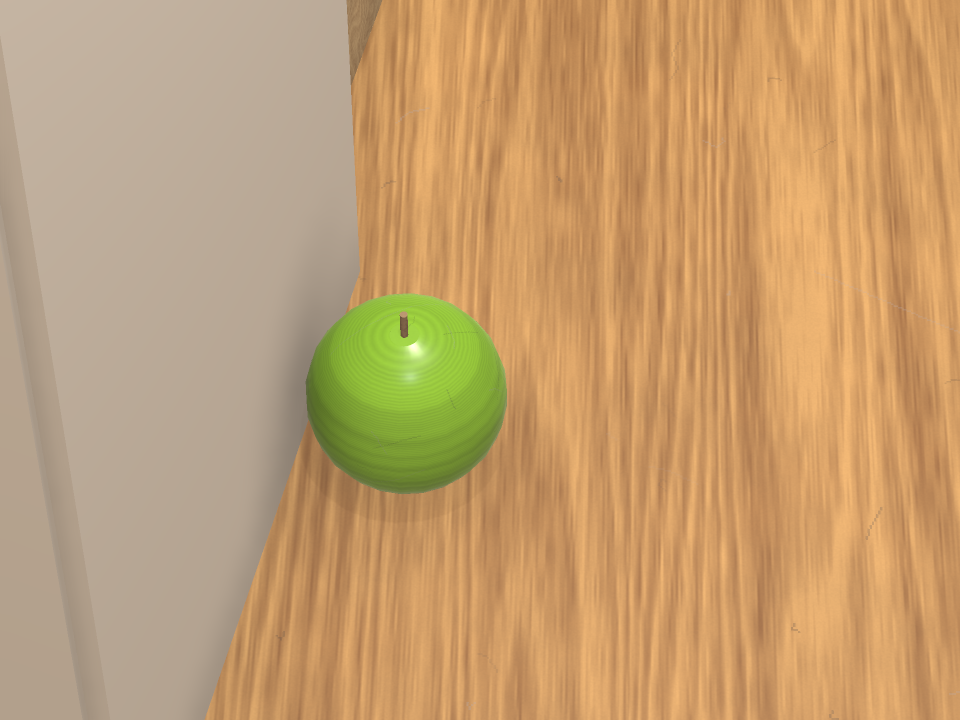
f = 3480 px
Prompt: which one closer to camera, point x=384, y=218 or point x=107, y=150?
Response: Point x=107, y=150

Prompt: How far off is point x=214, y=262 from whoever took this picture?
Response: 98.9 cm

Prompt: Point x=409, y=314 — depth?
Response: 111.4 cm

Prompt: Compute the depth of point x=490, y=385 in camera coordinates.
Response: 111.3 cm

